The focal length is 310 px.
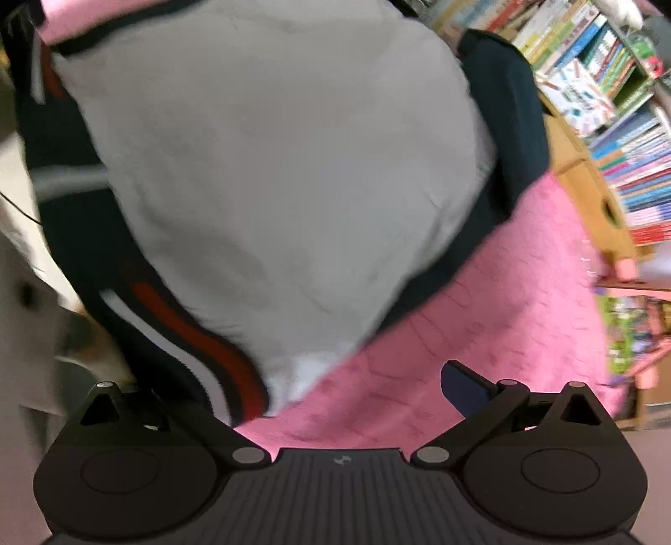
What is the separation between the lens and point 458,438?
6.0 centimetres

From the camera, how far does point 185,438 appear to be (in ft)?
0.179

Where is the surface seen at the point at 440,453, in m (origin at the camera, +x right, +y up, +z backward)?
(0.019, -0.034, -0.055)

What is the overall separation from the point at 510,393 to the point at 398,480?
0.167 ft

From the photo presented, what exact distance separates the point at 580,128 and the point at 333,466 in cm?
54.1

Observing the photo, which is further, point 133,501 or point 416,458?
point 416,458

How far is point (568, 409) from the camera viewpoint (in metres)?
0.067

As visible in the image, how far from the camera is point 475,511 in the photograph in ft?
0.123

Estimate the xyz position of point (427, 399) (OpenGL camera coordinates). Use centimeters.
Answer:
(6.9, -9.9, -25.1)

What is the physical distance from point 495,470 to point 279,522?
0.040 meters

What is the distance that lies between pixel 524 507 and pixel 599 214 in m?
0.572

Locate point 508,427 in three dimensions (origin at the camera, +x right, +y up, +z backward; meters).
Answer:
(0.043, -0.038, -0.069)

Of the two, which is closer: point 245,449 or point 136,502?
point 136,502

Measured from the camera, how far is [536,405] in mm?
75

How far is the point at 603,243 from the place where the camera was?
0.414m

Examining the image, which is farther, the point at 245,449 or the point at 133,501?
the point at 245,449

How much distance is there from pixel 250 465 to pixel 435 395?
9.23 inches

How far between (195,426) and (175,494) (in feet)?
0.084

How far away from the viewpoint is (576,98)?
0.312 metres

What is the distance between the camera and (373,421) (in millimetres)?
229

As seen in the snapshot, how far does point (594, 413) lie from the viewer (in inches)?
2.36
